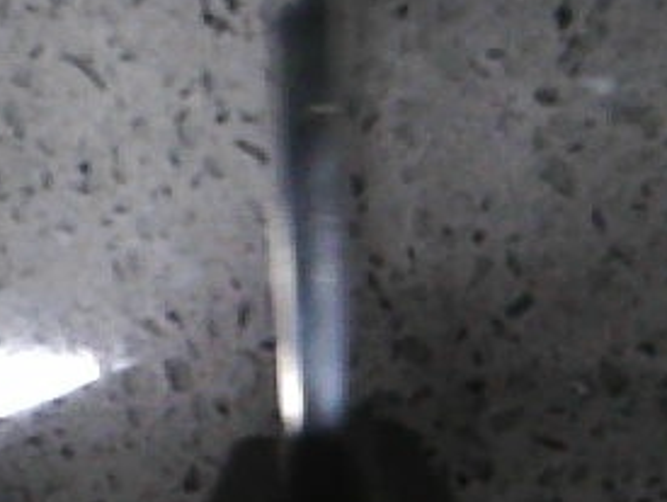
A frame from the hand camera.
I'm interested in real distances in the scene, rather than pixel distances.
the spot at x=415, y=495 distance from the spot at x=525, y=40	0.05 m
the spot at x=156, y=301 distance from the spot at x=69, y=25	0.03 m
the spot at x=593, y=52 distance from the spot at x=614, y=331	0.03 m
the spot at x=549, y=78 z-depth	0.12 m
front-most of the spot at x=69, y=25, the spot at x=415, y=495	the spot at x=415, y=495
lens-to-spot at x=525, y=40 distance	0.12 m
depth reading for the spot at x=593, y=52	0.12 m
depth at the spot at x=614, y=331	0.13 m
